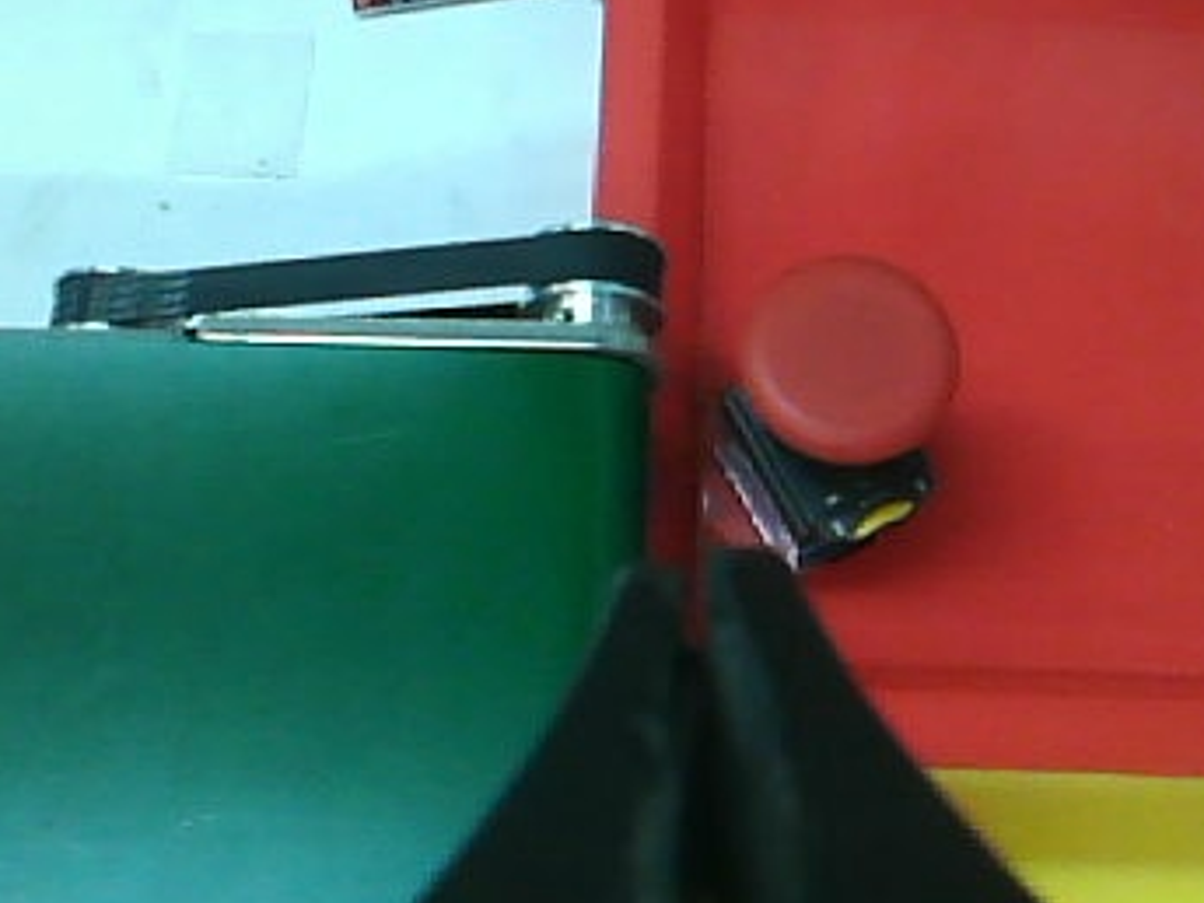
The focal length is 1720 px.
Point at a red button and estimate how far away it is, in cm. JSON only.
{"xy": [848, 344], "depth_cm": 29.3}
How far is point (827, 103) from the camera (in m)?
0.40
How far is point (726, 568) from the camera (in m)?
0.12
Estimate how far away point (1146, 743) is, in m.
0.31
